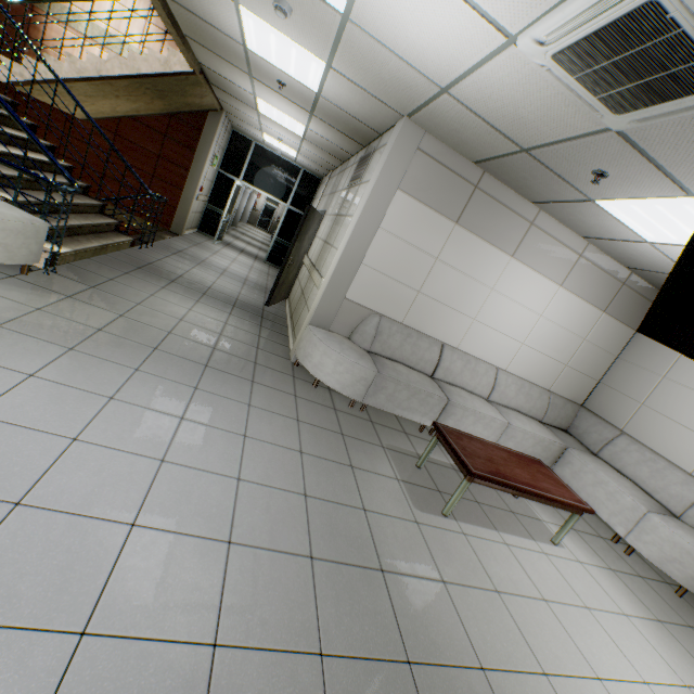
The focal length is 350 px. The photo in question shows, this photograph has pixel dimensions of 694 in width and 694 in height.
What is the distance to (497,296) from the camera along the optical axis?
199 inches

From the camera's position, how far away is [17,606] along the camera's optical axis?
1.30 meters

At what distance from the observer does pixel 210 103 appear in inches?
312

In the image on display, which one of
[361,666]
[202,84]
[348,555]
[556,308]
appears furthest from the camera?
[202,84]

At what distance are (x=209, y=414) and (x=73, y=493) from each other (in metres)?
1.16

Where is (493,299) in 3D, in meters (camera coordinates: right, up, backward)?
(2.15, 0.69, -5.07)

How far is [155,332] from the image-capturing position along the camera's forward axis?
12.3 feet

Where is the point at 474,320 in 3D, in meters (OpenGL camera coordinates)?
(1.89, 0.39, -5.14)

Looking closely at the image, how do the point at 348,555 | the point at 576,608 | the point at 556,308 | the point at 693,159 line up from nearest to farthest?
the point at 348,555, the point at 693,159, the point at 576,608, the point at 556,308

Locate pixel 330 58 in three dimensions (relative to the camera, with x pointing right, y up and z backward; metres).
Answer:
(-0.17, 2.96, -3.56)

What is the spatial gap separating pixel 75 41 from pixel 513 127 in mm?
9962

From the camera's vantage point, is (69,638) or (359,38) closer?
(69,638)

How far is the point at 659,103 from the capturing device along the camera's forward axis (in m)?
2.03

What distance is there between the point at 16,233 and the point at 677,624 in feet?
23.6

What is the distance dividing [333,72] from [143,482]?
4309 millimetres

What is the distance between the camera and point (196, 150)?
28.7 feet

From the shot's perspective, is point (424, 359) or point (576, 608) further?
point (424, 359)

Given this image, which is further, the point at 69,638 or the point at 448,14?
the point at 448,14

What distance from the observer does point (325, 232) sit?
21.1 feet

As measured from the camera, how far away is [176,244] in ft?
26.7

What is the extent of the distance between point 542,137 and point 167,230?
9086 millimetres

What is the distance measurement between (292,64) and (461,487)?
4989mm

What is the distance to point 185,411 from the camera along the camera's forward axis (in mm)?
2783
